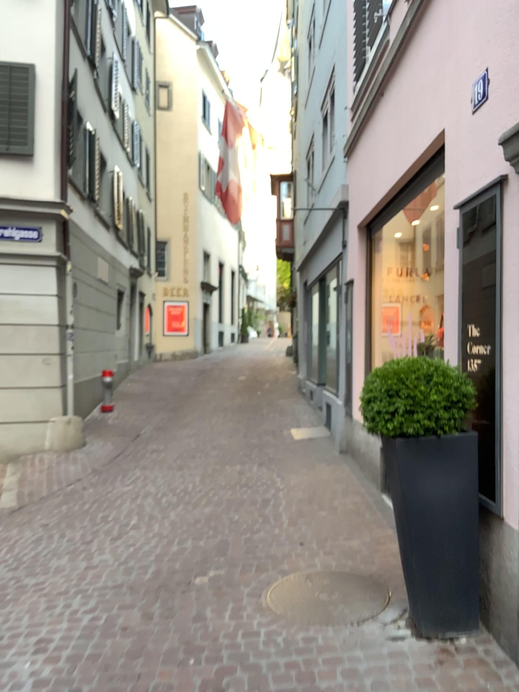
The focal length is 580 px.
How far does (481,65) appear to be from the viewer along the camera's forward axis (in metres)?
2.92

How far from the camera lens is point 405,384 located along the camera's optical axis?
281cm

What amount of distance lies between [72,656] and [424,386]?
7.09ft

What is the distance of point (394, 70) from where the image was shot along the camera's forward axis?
4680 mm

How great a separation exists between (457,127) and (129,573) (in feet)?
11.3

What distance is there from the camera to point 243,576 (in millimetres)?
3697

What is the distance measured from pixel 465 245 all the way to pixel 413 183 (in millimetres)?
1475

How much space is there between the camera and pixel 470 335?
300 cm

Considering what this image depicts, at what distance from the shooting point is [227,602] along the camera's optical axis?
10.9 ft

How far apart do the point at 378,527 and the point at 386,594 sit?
47.1 inches

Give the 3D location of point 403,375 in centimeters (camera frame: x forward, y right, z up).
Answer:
(286, 71, -18)

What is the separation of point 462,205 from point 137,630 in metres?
2.82

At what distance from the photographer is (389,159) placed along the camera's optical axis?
15.6 ft

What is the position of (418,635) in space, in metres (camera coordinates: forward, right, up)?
(2.82, 0.78, -1.45)

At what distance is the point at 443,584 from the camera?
2.76 m

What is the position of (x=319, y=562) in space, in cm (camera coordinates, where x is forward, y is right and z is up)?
(386, 40, -149)

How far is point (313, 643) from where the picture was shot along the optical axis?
2834mm
